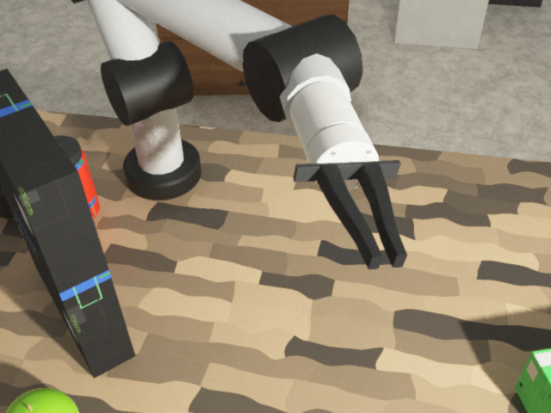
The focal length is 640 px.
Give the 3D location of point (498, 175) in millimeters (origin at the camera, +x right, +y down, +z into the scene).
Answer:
(343, -48, 1000)

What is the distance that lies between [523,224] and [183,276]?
0.487m

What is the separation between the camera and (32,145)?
23.15 inches

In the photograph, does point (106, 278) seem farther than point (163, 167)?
No

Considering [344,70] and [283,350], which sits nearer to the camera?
[344,70]

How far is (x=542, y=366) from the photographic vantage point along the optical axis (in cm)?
67.9

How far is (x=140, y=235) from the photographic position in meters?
0.920

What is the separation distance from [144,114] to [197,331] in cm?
30.2

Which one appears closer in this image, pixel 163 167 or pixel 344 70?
pixel 344 70

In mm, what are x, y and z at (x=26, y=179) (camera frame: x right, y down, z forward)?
(-220, -24, 555)

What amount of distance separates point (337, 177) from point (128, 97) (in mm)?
383

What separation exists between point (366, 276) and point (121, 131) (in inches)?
19.89

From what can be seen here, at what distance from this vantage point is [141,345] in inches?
31.01

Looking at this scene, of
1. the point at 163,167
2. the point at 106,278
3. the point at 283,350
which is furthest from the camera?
the point at 163,167

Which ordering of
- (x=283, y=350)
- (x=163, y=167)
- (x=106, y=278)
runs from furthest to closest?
1. (x=163, y=167)
2. (x=283, y=350)
3. (x=106, y=278)

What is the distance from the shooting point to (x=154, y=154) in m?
0.934

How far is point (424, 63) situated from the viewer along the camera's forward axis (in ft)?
8.951

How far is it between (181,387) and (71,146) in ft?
1.196

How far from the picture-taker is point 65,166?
1.858 ft

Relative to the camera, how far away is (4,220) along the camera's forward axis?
945 mm

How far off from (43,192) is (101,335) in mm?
226

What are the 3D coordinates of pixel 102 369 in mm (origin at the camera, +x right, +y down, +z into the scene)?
(-207, 195, 753)

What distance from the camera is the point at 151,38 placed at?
0.859 metres
